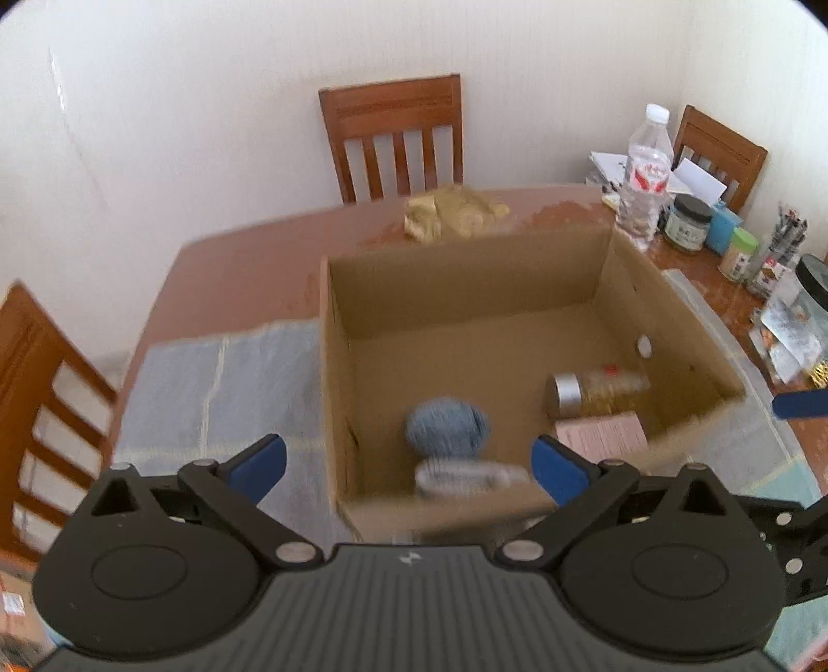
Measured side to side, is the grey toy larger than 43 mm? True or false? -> true
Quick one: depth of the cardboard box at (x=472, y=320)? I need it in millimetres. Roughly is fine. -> 400 mm
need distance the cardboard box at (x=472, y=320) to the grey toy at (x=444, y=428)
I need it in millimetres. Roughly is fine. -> 174 mm
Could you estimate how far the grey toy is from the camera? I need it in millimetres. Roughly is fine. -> 253 mm
